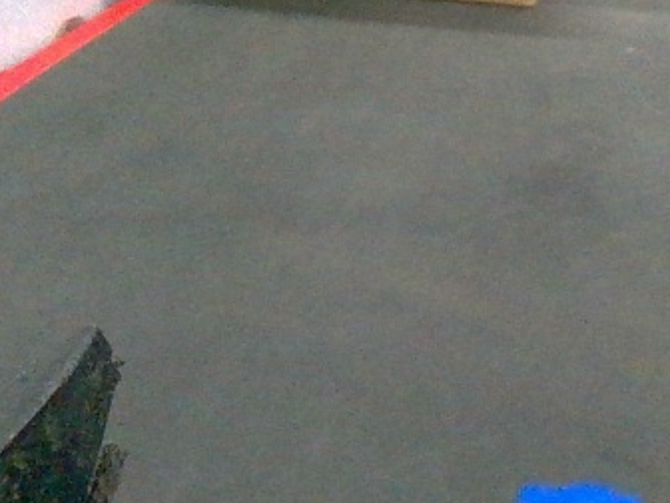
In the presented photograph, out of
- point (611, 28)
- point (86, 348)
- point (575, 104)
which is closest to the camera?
point (86, 348)

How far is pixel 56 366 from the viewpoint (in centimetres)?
9.6

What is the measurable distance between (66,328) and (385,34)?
589mm

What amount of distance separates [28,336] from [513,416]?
285 millimetres

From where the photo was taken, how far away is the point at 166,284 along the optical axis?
1.763 feet

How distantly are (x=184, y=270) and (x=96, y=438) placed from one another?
0.46 m

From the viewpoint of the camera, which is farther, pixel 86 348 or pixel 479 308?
pixel 479 308

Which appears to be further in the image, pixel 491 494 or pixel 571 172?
pixel 571 172

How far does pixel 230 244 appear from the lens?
575mm

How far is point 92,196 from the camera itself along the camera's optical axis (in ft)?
2.08

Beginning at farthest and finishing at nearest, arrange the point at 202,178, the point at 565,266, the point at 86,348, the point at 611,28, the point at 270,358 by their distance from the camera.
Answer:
1. the point at 611,28
2. the point at 202,178
3. the point at 565,266
4. the point at 270,358
5. the point at 86,348

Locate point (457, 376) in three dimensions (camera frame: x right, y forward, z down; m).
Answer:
(0.070, 0.458, 0.070)

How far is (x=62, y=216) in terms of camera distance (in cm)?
61.2

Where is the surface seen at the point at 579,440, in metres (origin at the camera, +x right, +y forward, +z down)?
(0.126, 0.415, 0.097)

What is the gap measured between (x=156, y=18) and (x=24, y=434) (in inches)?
38.94

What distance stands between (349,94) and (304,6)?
11.83 inches

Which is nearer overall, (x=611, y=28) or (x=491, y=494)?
(x=491, y=494)

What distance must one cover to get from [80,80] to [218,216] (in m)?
0.33

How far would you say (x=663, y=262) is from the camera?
1.801 ft

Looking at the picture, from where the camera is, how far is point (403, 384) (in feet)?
1.49

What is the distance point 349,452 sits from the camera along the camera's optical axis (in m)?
0.42

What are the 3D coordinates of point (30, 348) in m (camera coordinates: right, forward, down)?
(-0.175, 0.487, 0.055)

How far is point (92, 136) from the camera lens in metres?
0.73
